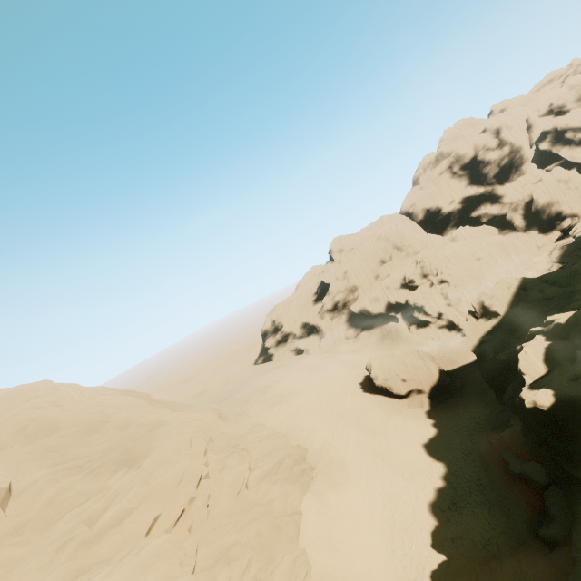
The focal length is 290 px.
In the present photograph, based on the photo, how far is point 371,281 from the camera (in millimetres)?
79125

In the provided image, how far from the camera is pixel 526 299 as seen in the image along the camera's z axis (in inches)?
1111

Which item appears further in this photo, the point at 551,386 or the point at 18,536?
the point at 551,386

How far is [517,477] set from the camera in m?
21.3

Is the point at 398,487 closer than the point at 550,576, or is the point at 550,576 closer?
the point at 550,576

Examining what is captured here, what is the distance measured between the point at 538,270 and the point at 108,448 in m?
86.6

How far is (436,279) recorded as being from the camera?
58250 mm

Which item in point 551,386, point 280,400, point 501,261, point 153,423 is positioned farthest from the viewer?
point 501,261

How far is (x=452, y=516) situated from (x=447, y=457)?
5.92 m

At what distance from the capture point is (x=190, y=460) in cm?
1798

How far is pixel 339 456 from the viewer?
2981cm

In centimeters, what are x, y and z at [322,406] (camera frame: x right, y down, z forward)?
(440, 1581, 3969)

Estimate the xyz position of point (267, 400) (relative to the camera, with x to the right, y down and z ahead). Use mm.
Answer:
(-3748, 17857, 47031)

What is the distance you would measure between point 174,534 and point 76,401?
627 inches

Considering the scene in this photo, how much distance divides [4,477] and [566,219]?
4465 inches

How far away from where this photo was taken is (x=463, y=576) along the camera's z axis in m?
17.2

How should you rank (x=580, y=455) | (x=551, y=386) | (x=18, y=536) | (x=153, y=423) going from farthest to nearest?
1. (x=153, y=423)
2. (x=551, y=386)
3. (x=580, y=455)
4. (x=18, y=536)

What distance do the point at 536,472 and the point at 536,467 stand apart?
38cm

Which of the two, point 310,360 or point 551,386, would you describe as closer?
point 551,386

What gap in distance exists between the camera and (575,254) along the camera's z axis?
65.2 metres

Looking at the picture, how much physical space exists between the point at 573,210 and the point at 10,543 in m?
114

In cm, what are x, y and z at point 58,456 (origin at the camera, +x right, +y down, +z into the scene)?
(-1395, 996, 1747)

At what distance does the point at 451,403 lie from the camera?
112 feet
